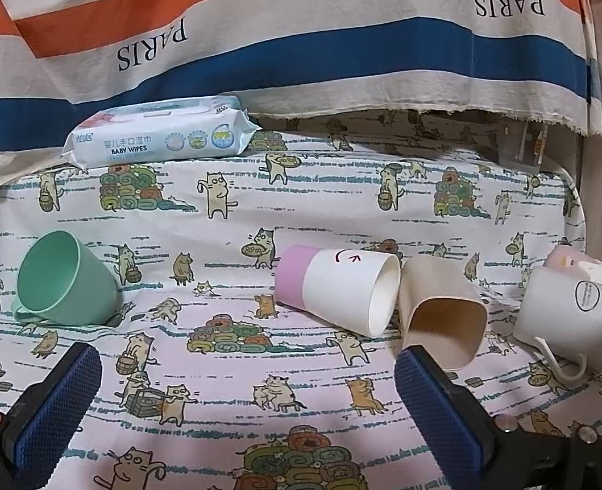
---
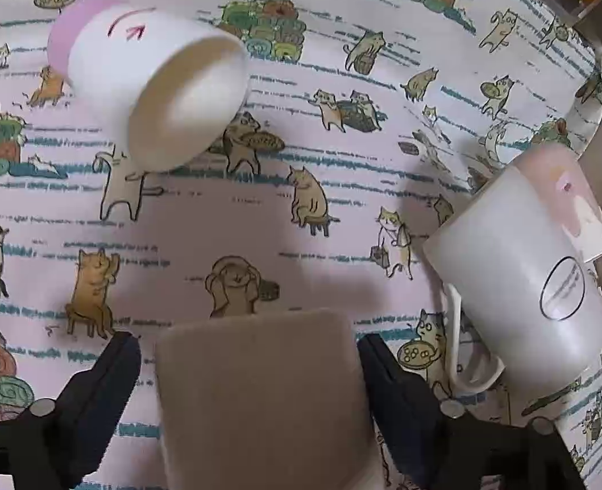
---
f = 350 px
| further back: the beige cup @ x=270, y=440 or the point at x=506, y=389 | The point at x=506, y=389 |
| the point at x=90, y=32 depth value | 4.9 inches |
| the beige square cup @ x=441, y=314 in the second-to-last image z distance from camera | 12.8 inches |
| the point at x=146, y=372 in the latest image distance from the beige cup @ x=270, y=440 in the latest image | 3.2 inches |
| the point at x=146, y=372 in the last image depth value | 5.3 inches |
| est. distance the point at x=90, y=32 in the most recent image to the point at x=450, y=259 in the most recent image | 8.5 inches |
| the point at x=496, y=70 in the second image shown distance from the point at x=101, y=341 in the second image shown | 15.3 inches |
